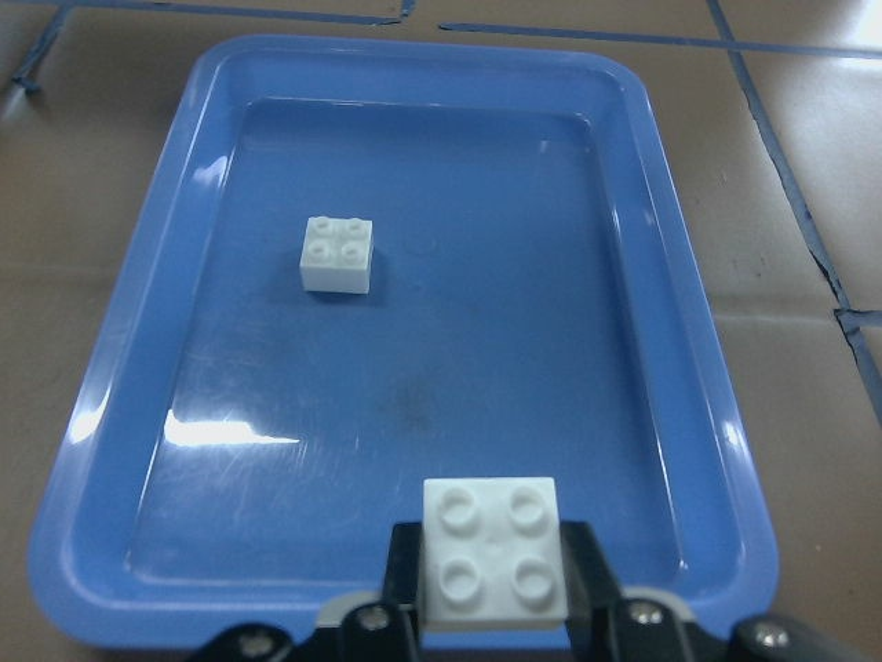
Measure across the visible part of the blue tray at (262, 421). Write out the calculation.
Physical size: about 26.2 cm
Edges: (96, 345), (712, 329)
Apparent size = sqrt((712 - 96)^2 + (345 - 329)^2) = 616 px
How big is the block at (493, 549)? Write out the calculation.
Physical size: about 3.2 cm
Edges: (493, 479), (495, 628)
Apparent size = sqrt((495 - 493)^2 + (628 - 479)^2) = 149 px
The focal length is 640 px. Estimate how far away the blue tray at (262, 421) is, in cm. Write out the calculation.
Distance from the camera = focal length * physical size / apparent size = 640 * 26.2 / 616 = 27.2 cm
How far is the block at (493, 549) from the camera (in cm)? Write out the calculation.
Distance from the camera = focal length * physical size / apparent size = 640 * 3.2 / 149 = 13.7 cm
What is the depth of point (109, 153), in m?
0.367
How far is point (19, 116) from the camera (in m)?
0.380
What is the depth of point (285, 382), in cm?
28.8
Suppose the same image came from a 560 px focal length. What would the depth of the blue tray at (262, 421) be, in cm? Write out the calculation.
Distance from the camera = focal length * physical size / apparent size = 560 * 26.2 / 616 = 23.8 cm
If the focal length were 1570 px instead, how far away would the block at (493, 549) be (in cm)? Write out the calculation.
Distance from the camera = focal length * physical size / apparent size = 1570 * 3.2 / 149 = 33.7 cm
